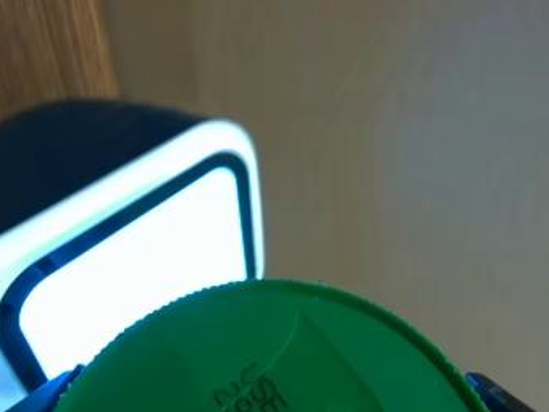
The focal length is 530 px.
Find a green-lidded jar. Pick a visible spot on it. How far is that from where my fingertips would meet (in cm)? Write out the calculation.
Where the fingertips would meet: pixel (273, 398), depth ≈ 9.5 cm
Green-lidded jar: pixel (270, 393), depth ≈ 7.2 cm
Ahead = object depth − fingertip depth = 7.2 − 9.5 = -2.3 cm
Right of the fingertips ≈ 0.0 cm
Down from the fingertips ≈ -0.9 cm
Distance = √(ahead² + right² + down²) = √((-2.3)² + 0.0² + (-0.9)²) = 2.5 cm
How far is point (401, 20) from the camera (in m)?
0.182
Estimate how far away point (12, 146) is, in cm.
15.0
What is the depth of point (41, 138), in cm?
15.2
